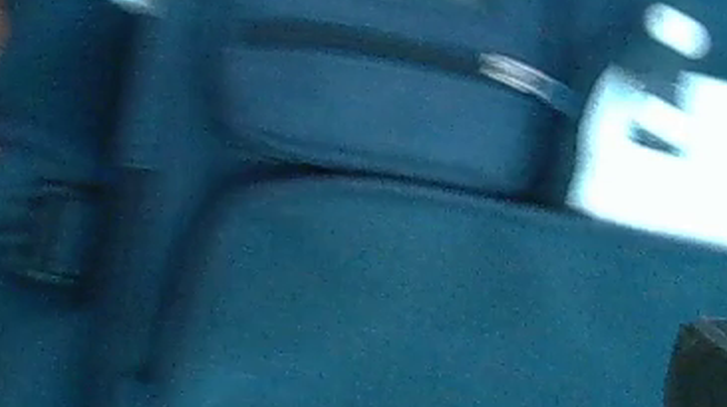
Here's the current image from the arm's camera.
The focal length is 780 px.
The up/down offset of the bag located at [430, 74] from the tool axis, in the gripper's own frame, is 1.4in down.
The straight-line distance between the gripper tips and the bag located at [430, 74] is 7.2in.
